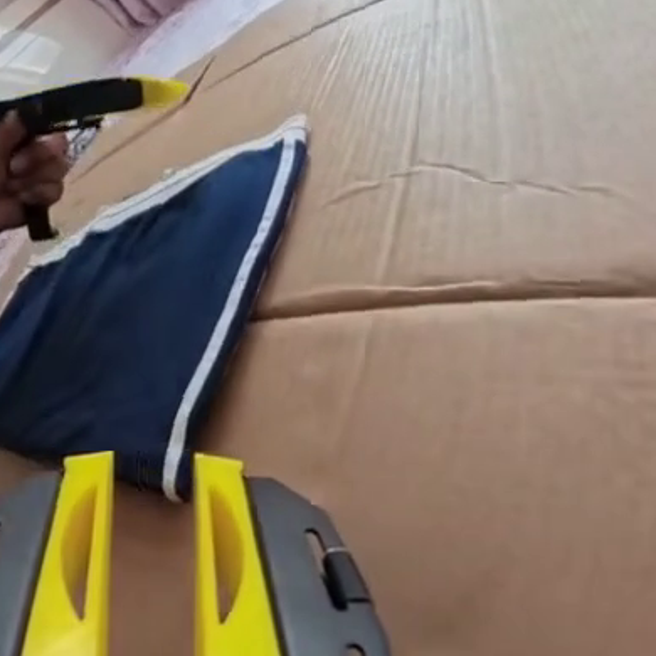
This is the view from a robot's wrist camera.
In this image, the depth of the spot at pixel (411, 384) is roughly 11 inches.
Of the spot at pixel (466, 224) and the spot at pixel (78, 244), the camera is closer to the spot at pixel (466, 224).
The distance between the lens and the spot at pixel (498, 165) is 14 inches.
